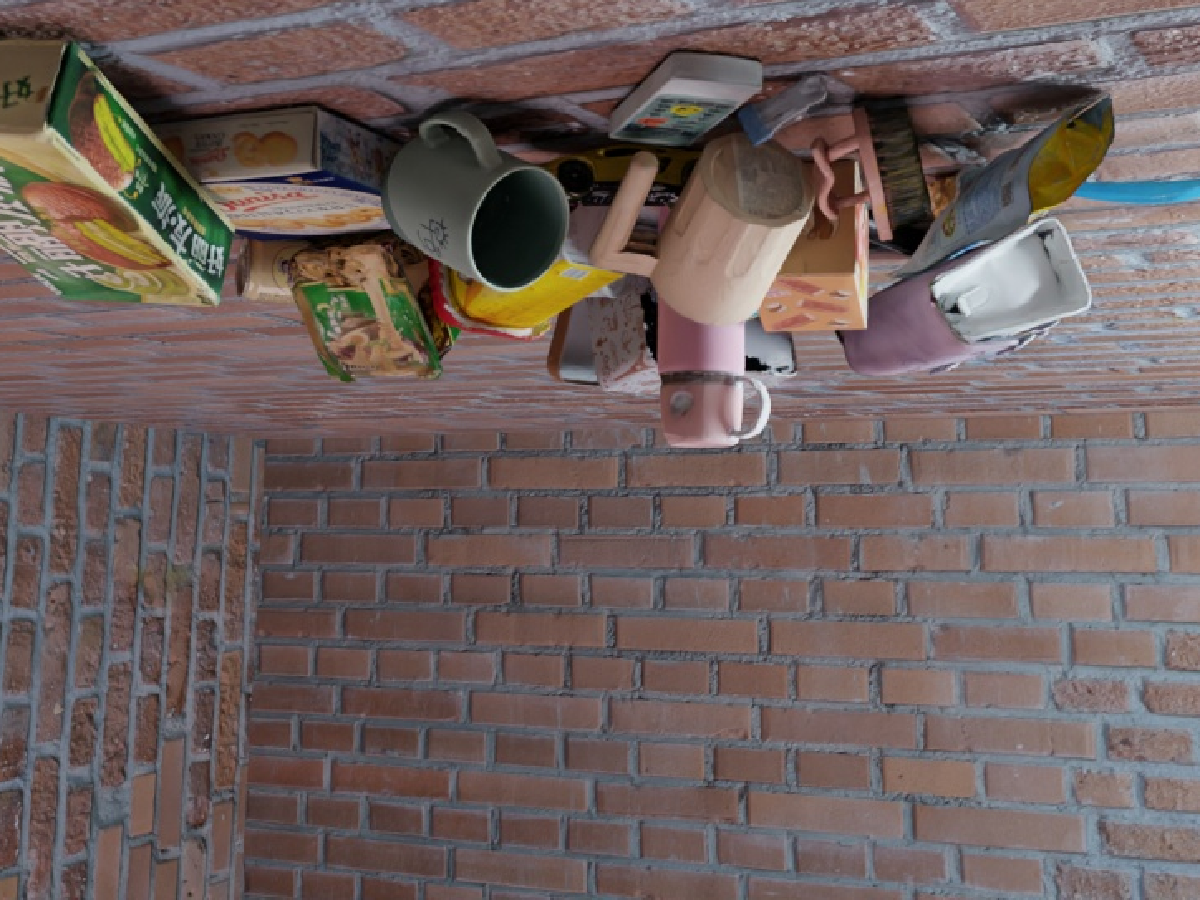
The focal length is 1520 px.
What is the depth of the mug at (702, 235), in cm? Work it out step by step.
Opposite edges: (774, 143), (678, 313)
Physical size parallel to the image plane ~ 12.6 cm
Apparent size = sqrt((774 - 678)**2 + (313 - 143)**2) = 195 px
Depth = focal length * physical size / apparent size = 1520 * 12.6 / 195 = 98.2 cm
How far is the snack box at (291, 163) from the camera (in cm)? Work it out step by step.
Opposite edges: (163, 141), (397, 143)
Physical size parallel to the image plane ~ 16.3 cm
Apparent size = sqrt((397 - 163)**2 + (143 - 141)**2) = 234 px
Depth = focal length * physical size / apparent size = 1520 * 16.3 / 234 = 105.9 cm
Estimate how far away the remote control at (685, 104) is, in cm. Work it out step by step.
Opposite edges: (609, 137), (761, 66)
Physical size parallel to the image plane ~ 10.1 cm
Apparent size = sqrt((761 - 609)**2 + (137 - 66)**2) = 168 px
Depth = focal length * physical size / apparent size = 1520 * 10.1 / 168 = 91.4 cm
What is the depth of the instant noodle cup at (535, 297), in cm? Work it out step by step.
Opposite edges: (430, 280), (606, 213)
Physical size parallel to the image plane ~ 14.1 cm
Apparent size = sqrt((606 - 430)**2 + (280 - 213)**2) = 188 px
Depth = focal length * physical size / apparent size = 1520 * 14.1 / 188 = 114.0 cm
